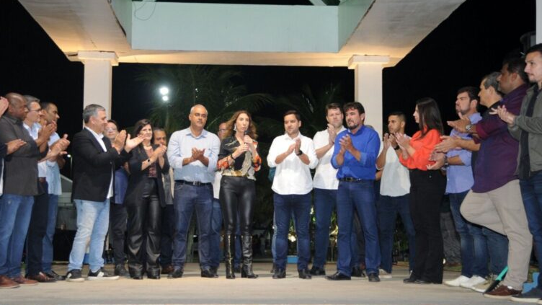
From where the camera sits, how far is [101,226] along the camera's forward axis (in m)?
6.60

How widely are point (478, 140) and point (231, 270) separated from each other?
2.73 metres

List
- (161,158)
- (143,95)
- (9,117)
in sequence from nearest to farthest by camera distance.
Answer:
1. (9,117)
2. (161,158)
3. (143,95)

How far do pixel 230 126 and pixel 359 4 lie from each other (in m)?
2.40

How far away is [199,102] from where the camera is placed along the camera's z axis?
1578 centimetres

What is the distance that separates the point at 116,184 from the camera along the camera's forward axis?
722 centimetres

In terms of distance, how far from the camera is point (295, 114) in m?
6.95

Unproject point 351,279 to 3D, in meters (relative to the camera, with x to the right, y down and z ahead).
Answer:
(0.80, 1.26, 6.53)

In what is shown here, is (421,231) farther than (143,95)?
No

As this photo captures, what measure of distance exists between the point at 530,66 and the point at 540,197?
913 mm

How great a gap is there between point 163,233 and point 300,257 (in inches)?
71.0

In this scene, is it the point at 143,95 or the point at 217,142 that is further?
the point at 143,95

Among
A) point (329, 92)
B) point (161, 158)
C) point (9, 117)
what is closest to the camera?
point (9, 117)

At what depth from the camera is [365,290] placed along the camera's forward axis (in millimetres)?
5180

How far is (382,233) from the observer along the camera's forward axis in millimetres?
7098

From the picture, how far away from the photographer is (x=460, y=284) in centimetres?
559

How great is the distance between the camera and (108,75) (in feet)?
30.8

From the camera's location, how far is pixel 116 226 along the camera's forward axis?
724cm

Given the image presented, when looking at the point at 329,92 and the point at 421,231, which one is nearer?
the point at 421,231

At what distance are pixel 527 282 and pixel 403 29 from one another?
4.04 m

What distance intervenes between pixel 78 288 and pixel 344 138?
8.75 ft

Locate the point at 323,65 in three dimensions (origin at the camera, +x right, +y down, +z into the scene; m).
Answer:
(0.81, -1.35, 10.18)

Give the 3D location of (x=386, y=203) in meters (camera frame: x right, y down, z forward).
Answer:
(1.25, 0.55, 7.13)
